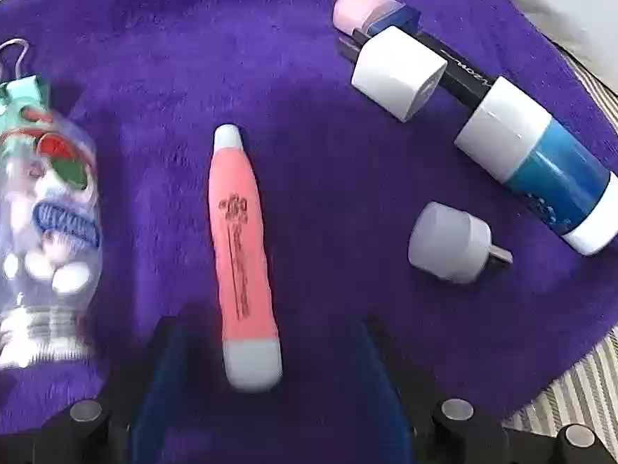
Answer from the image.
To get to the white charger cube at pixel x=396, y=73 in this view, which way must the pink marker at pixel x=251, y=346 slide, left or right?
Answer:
right
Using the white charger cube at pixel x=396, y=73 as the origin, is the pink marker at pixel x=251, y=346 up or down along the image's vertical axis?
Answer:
down
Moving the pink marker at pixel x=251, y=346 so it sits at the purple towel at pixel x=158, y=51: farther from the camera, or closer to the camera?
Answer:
farther
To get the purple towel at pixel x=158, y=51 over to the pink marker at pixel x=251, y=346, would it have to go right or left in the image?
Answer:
right
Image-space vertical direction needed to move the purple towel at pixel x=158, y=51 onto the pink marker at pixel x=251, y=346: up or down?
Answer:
down
